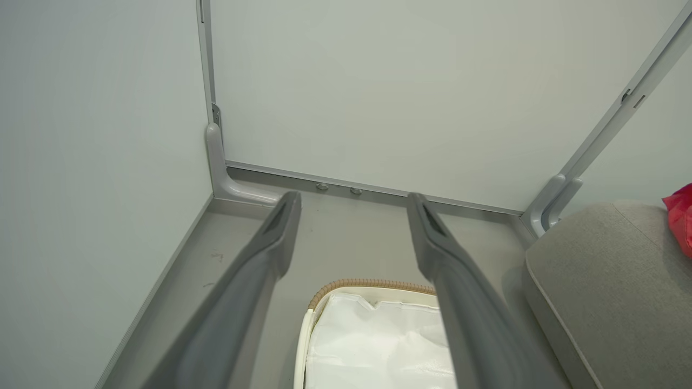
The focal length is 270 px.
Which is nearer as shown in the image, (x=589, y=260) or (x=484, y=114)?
(x=589, y=260)

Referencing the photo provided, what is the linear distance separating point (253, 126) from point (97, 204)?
1.372 feet

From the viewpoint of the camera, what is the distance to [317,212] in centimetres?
75.6

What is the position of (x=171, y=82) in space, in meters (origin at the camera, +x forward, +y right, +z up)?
(0.373, -0.253, 0.148)

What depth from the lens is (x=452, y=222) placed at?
2.784 feet

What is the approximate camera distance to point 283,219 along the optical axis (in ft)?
0.30

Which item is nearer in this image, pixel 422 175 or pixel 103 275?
pixel 103 275

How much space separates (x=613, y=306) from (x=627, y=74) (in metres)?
0.54

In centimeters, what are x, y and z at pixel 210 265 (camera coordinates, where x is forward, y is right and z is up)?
(56.6, -29.5, -17.4)

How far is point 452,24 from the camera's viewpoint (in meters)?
0.53

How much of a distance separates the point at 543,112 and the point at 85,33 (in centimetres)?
84.2

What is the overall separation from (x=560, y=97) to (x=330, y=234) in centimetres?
66.2

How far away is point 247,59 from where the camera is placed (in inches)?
22.05

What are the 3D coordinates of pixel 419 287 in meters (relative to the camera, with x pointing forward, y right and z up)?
(0.452, 0.127, -0.178)

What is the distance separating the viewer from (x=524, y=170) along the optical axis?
0.75m

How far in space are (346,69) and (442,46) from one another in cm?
20.8

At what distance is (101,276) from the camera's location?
30.0 cm

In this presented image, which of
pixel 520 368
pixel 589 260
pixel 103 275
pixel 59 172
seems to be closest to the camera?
pixel 520 368

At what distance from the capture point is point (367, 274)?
627mm

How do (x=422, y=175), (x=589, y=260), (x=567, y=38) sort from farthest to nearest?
(x=422, y=175) > (x=567, y=38) > (x=589, y=260)

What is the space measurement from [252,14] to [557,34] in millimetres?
632

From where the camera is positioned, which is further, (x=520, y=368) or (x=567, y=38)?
(x=567, y=38)

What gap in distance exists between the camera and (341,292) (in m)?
0.44
